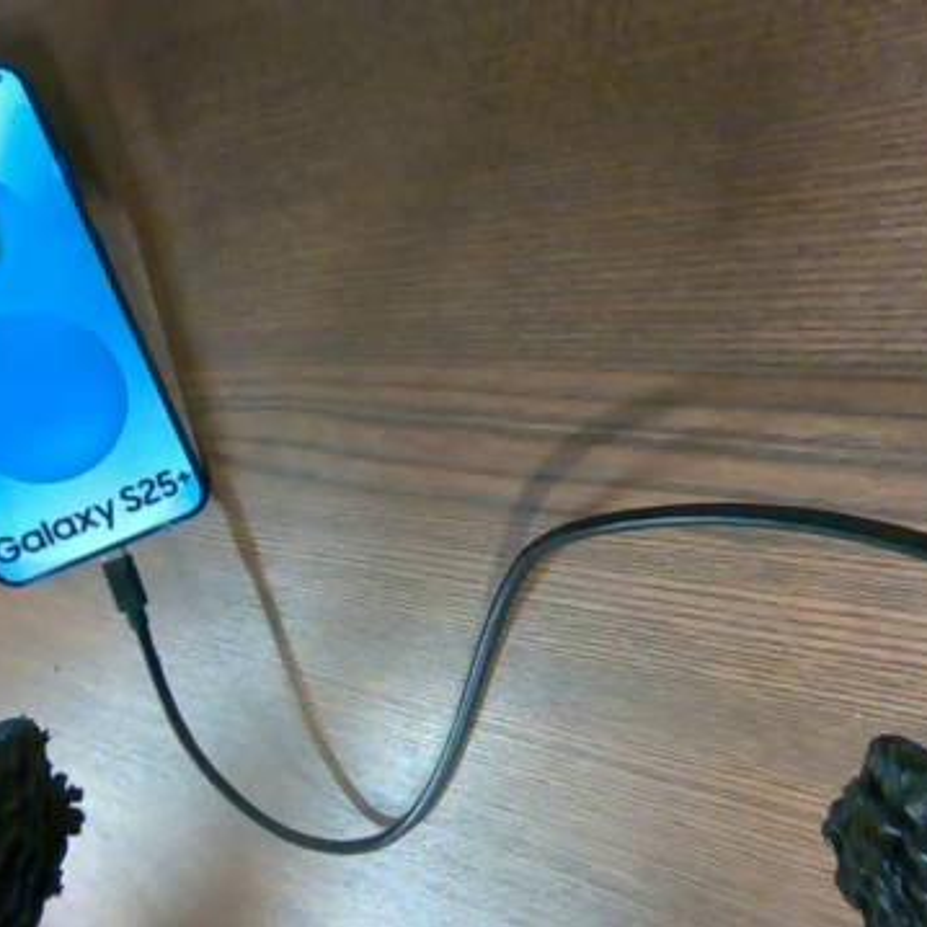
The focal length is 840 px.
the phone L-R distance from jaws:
Left by 14 cm.
